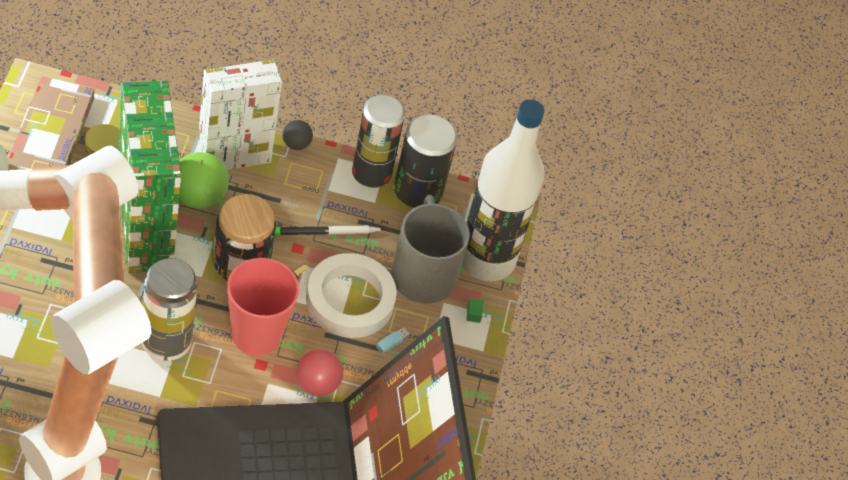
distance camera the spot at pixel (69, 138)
~2.53 meters.
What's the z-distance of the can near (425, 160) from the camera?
~2.48 meters.
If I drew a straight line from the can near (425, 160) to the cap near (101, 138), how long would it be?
~0.42 meters.
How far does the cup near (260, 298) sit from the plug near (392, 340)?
~0.17 meters.
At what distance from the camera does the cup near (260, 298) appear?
~2.41 meters.
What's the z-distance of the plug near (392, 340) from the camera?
~2.43 meters.
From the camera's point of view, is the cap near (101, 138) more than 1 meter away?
Yes.
